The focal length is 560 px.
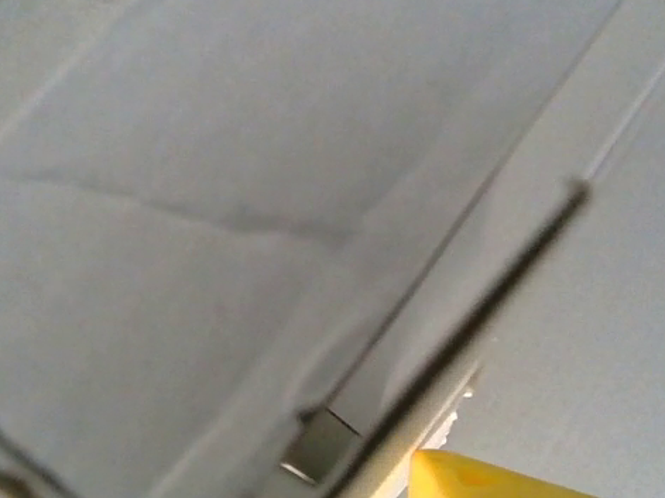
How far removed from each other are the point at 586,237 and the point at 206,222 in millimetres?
113

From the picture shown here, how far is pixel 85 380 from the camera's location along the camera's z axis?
133 mm

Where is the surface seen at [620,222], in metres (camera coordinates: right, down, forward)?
(0.087, -0.008, 0.174)

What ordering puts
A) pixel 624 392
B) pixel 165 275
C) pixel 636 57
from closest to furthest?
pixel 165 275 < pixel 624 392 < pixel 636 57

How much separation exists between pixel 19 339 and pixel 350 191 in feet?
0.32

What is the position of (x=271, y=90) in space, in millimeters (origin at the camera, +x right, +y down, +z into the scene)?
(-18, -47, 165)

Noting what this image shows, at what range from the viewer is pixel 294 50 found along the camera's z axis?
0.17m

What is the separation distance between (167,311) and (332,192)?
0.06 m

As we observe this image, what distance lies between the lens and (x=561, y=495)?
0.241 feet

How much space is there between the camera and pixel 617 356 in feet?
0.54

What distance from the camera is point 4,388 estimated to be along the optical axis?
0.443ft

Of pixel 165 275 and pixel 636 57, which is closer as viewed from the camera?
pixel 165 275

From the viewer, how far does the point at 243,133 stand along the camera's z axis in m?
0.16

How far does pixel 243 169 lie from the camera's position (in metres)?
0.15

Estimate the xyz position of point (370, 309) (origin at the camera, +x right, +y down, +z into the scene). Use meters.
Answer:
(0.010, 0.016, 0.144)

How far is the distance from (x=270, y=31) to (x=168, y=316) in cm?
9.4

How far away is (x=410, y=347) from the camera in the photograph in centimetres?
14.3

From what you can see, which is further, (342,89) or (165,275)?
(342,89)

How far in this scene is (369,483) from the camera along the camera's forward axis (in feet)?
0.42

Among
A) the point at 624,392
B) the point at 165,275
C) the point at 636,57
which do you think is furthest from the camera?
the point at 636,57

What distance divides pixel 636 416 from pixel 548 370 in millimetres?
28

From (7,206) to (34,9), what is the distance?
6.5 centimetres
